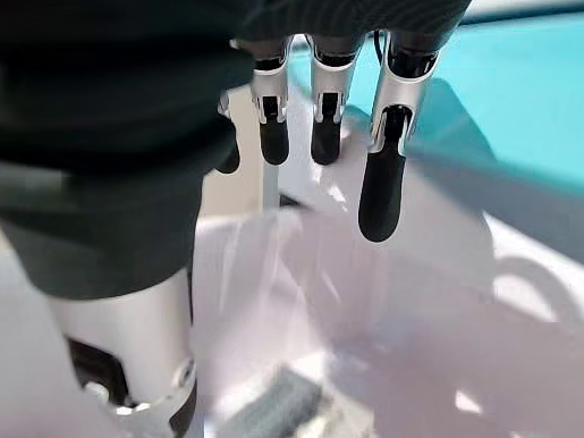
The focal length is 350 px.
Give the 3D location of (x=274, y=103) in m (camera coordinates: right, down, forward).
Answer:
(-0.006, -0.043, 0.133)

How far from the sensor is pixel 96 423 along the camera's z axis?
15.7 cm

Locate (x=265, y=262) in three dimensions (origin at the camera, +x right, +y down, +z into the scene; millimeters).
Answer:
(-13, 23, 185)

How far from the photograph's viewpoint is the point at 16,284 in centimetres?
13.6

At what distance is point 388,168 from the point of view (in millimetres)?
122

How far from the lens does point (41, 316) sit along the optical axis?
141mm

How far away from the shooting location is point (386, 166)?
0.122 m

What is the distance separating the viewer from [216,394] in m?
0.181

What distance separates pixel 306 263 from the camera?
19.8 cm

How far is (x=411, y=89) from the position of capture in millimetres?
110

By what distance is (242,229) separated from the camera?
0.174m
